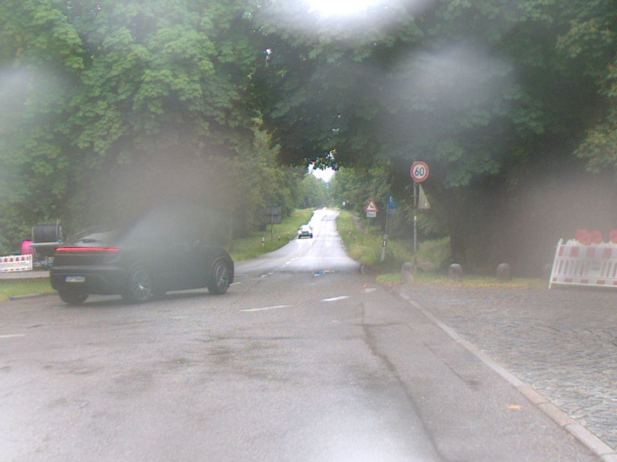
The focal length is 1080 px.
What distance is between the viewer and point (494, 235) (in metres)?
53.2

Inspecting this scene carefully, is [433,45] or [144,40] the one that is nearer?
[433,45]

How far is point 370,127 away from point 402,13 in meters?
3.81

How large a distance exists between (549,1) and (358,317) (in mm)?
18376

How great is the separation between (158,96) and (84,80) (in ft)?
9.57

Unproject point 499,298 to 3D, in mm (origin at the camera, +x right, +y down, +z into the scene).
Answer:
(3781, 1287, 21250)

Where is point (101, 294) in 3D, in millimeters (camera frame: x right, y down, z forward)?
(-4113, 1207, 21693)

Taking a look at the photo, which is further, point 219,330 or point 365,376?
point 219,330

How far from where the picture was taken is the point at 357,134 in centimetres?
3593

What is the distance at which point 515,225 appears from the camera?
5608cm

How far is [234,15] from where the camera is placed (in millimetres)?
36736

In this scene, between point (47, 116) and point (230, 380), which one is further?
point (47, 116)

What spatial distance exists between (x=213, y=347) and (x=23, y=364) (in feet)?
7.30

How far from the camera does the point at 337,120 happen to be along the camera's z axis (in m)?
36.4

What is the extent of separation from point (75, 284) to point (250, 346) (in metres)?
8.99

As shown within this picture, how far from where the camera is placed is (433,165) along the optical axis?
131 feet

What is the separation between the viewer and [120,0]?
3654cm

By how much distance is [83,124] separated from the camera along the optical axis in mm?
35370

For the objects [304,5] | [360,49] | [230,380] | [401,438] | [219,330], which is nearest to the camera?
[401,438]

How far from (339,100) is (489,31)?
5613 millimetres

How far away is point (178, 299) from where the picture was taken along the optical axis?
23017 mm

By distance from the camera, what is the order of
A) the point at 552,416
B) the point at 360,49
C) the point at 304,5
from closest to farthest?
the point at 552,416
the point at 360,49
the point at 304,5

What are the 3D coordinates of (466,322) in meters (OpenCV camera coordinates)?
(2.48, 1.37, 16.84)
